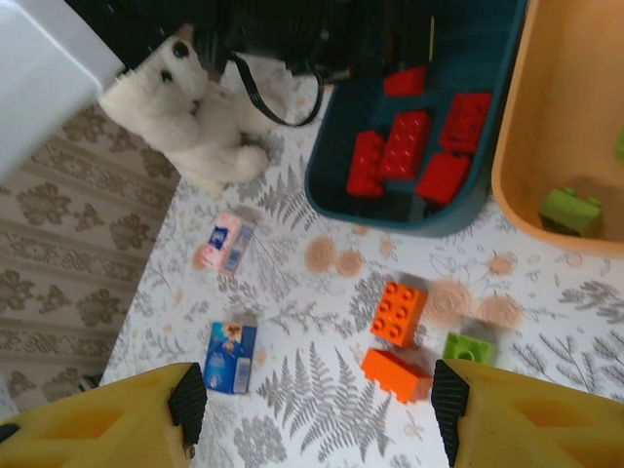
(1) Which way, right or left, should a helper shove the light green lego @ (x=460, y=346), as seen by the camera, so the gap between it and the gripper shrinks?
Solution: Left.
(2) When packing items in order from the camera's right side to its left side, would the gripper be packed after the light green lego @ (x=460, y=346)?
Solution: Yes.
